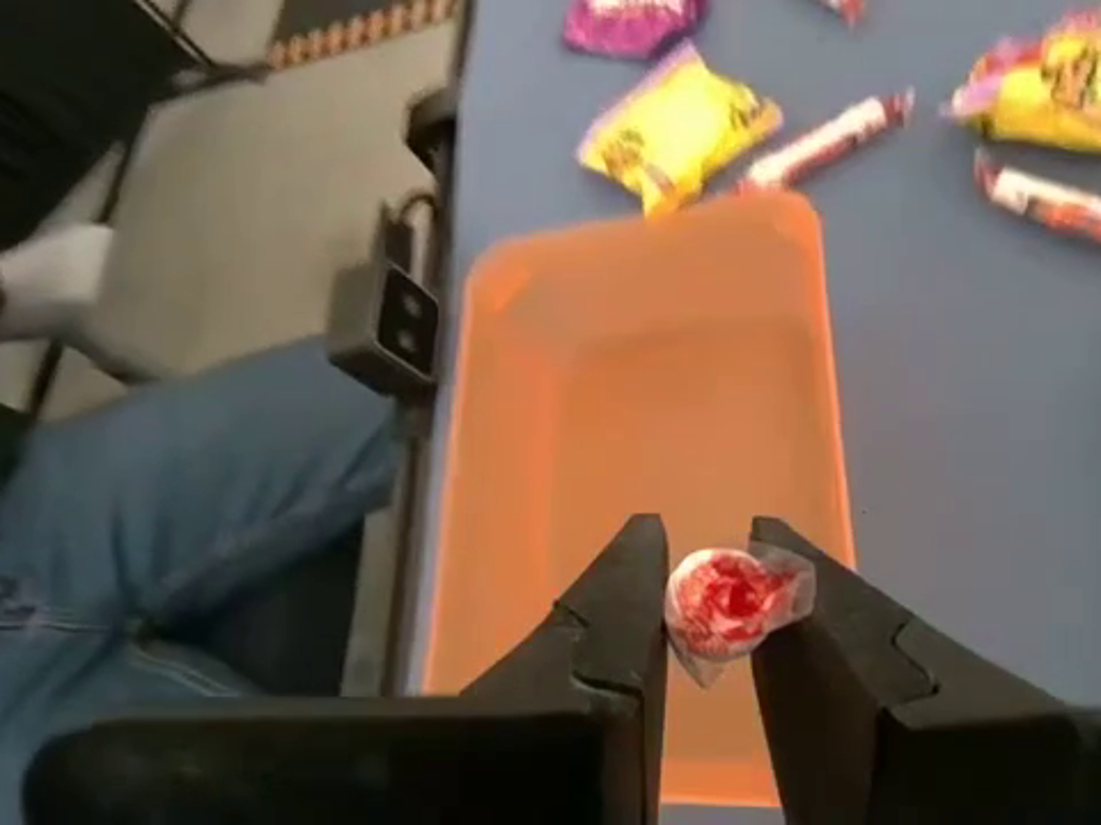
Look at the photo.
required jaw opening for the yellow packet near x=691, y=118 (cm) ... 6.7
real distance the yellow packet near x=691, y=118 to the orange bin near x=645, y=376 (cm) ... 12.0
